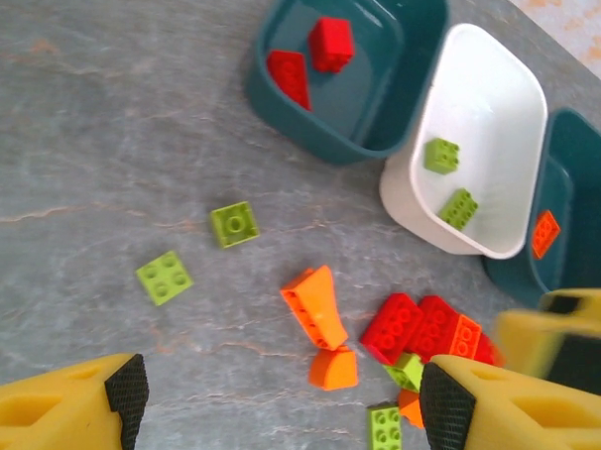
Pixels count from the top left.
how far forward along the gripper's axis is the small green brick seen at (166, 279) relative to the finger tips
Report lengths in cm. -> The small green brick seen at (166, 279): 18.0 centimetres.
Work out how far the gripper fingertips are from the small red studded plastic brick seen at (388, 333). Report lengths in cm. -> 30.2 centimetres, roughly.
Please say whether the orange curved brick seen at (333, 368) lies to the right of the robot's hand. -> Yes
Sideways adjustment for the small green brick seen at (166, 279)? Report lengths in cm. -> It's 9.0 centimetres to the left.
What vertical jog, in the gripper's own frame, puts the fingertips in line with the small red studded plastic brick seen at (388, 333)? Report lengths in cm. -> You'd move 17.8 centimetres down.
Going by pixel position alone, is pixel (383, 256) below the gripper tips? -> No.
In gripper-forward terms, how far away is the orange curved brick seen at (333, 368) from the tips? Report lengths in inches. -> 6.9 inches more.
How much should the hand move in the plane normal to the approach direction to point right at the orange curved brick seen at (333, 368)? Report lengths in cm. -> Move the gripper 4.2 centimetres to the right and 17.6 centimetres down.
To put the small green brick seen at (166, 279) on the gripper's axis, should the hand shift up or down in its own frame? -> For pointing at the small green brick seen at (166, 279), the required vertical shift in the gripper frame is down.
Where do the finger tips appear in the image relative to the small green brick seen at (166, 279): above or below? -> In the image, the finger tips are below the small green brick seen at (166, 279).
